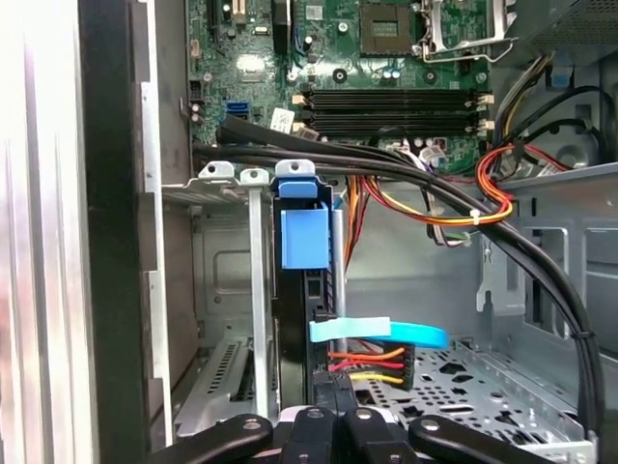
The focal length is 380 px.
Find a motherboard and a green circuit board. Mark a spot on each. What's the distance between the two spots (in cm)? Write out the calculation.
Motherboard: at (333, 68), depth ≈ 30.7 cm
Green circuit board: at (235, 65), depth ≈ 30.1 cm
Difference in the image plane ≈ 7.8 cm
Depth difference = 30.7 − 30.1 = 0.6 cm
Distance = √(difference in the image plane² + depth difference²) = √(7.8² + 0.6²) = 7.8 cm
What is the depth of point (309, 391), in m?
0.17
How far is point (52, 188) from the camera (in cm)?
31.2
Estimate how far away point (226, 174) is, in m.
0.17
